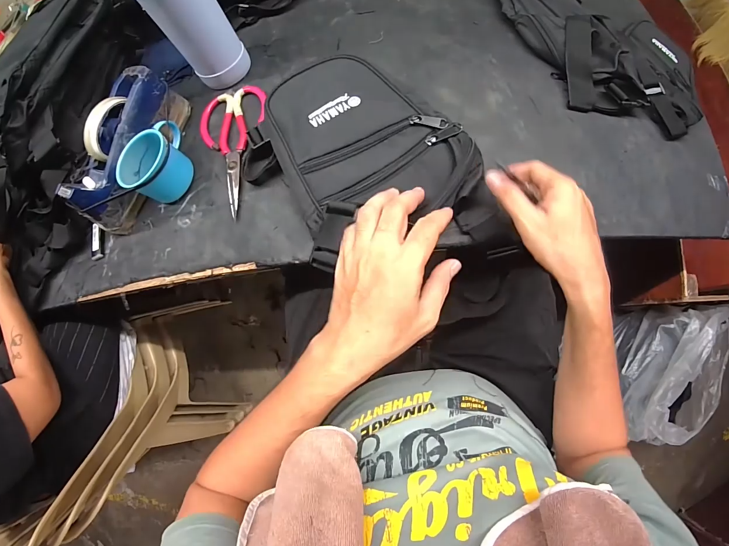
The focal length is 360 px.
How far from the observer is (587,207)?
293 millimetres

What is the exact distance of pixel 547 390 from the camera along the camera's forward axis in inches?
16.63

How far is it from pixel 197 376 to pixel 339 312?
3.908 ft

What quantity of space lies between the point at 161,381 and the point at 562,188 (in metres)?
0.84

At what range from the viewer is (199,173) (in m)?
0.42

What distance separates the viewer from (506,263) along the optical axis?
44.3cm

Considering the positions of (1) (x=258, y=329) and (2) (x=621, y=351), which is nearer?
(2) (x=621, y=351)

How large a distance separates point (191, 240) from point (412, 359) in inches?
13.12

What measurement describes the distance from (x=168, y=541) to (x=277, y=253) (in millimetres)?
333

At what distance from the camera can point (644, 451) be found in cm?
100.1

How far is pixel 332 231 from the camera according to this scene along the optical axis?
1.207 ft

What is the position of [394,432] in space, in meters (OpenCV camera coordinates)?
(0.029, 0.148, 0.310)

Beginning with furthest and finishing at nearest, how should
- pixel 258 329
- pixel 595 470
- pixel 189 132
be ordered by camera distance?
1. pixel 258 329
2. pixel 189 132
3. pixel 595 470

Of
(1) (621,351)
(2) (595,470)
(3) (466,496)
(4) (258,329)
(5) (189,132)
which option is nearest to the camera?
(3) (466,496)

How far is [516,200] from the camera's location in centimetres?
31.0

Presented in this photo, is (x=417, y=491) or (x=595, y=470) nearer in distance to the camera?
(x=417, y=491)

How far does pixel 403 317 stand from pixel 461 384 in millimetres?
147

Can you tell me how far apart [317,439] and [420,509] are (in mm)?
101

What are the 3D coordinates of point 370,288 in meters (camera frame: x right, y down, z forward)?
(0.005, 0.013, 0.293)

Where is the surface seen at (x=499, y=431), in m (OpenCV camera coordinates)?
(0.135, 0.154, 0.311)

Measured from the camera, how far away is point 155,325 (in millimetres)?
759

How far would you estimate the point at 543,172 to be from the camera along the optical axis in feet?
1.02

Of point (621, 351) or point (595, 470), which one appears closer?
point (595, 470)
